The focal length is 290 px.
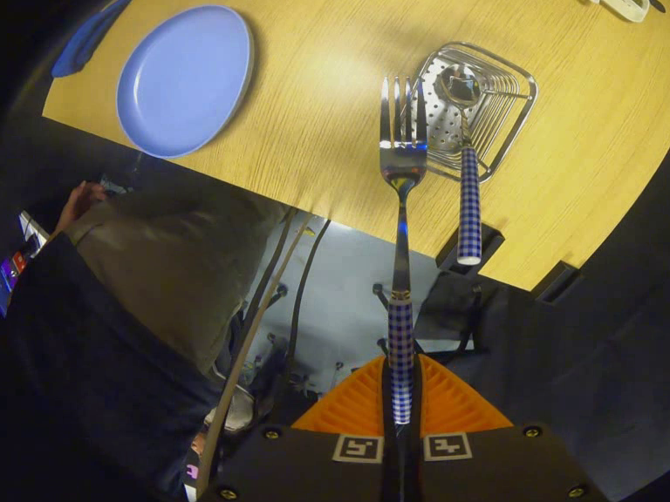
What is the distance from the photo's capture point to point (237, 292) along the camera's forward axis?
1.524 ft

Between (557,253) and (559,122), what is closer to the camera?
(559,122)

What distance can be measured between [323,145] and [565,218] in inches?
12.27

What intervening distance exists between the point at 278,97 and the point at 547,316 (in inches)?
41.43

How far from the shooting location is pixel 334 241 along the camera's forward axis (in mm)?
1378

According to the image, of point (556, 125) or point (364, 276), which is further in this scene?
point (364, 276)

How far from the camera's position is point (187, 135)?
283 mm

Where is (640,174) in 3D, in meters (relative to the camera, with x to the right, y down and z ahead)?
(0.386, -0.119, 0.195)

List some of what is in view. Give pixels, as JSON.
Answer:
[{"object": "blue cloth", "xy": [92, 35]}, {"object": "wooden table", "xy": [328, 9]}, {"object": "spoon", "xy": [468, 183]}, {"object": "person", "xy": [127, 288]}, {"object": "blue plate", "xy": [184, 83]}, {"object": "wire cutlery holder", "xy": [504, 96]}]

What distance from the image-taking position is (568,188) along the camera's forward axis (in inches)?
9.68

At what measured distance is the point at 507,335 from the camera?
39.22 inches

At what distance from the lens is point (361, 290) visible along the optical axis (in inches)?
60.45

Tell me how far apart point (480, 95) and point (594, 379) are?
84.2cm

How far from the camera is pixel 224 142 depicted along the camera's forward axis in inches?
11.53

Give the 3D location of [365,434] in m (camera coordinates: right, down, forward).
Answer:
(0.005, 0.067, 0.074)

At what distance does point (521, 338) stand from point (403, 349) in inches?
42.47

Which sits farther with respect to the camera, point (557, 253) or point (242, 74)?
point (557, 253)

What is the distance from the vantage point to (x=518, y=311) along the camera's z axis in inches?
38.21
